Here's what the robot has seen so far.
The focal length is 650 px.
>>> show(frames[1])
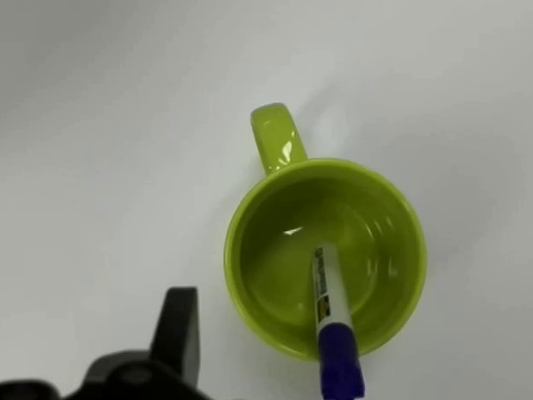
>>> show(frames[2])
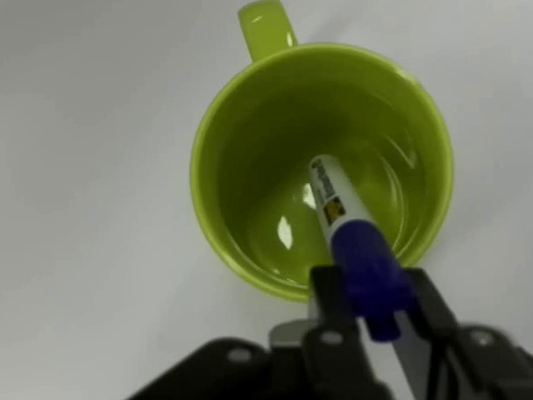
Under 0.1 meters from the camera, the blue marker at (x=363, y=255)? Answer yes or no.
No
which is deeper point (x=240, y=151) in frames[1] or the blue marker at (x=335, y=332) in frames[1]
point (x=240, y=151) in frames[1]
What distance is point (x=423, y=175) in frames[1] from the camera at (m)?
0.373
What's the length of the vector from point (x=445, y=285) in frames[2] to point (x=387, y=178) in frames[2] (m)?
0.055
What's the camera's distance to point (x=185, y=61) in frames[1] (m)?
0.381
